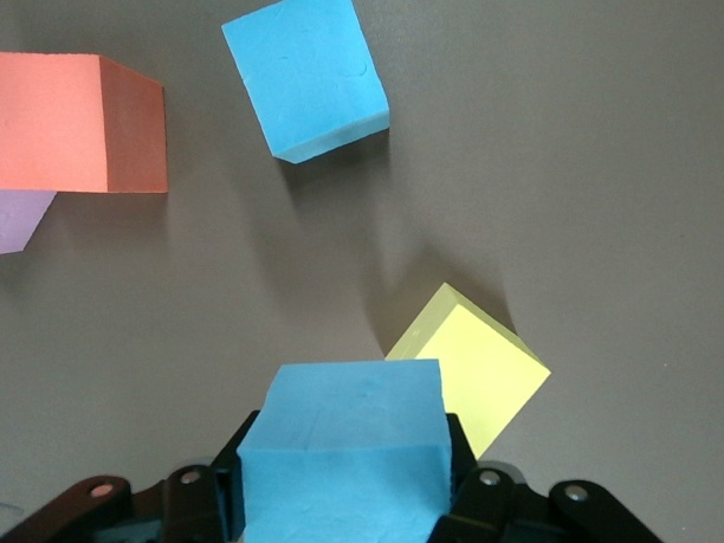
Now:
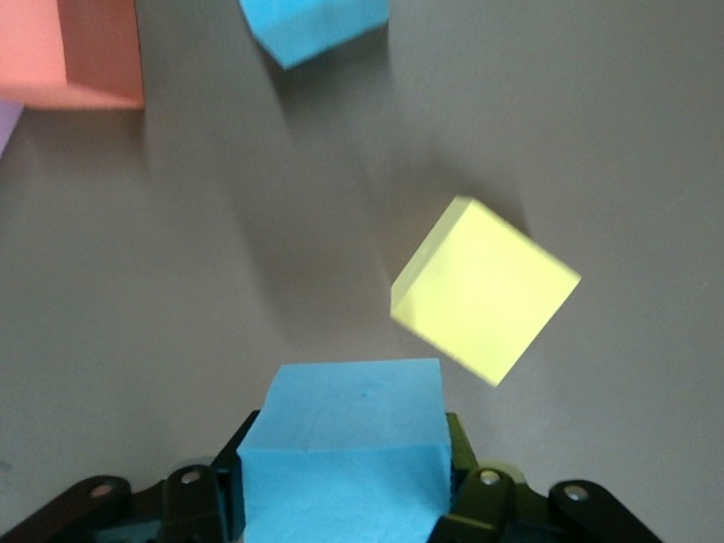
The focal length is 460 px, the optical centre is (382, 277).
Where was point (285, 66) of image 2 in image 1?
[296, 162]
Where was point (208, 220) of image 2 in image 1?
[220, 293]
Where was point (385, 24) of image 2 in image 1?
[386, 129]
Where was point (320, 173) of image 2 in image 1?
[323, 256]
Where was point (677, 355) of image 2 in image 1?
[639, 426]
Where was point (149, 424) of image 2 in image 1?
[156, 473]
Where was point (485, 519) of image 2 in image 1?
on the gripper
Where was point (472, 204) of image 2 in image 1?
[457, 305]
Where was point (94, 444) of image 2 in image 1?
hidden
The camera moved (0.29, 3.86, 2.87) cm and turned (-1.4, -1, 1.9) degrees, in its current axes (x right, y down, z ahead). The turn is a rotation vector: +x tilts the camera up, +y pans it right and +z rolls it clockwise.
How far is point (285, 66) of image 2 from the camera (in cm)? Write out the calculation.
Same point in image 1: (296, 162)
Lens distortion: small
Corrected for the turn = (296, 162) rotated by (1.4, 1, -1.9) degrees = (300, 153)
Disparity in y = 153 - 66 = 87 px
Pixels from centre = 153 - 277 = -124 px
Depth = (focal length * move down - pixels from centre * move ahead) / disparity = (460 * 3.86 - (-124) * 2.87) / 87 = (1775.6 - (-355.88)) / 87 = 2131.48 / 87 = 24.5 cm
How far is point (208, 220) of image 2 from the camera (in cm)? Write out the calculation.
Same point in image 1: (220, 293)
Lens distortion: small
Corrected for the turn = (220, 293) rotated by (1.4, 1, -1.9) degrees = (230, 287)
Disparity in y = 287 - 220 = 67 px
Pixels from centre = 287 - 277 = 10 px
Depth = (focal length * move down - pixels from centre * move ahead) / disparity = (460 * 3.86 - 10 * 2.87) / 67 = (1775.6 - 28.7) / 67 = 1746.9 / 67 = 26.1 cm
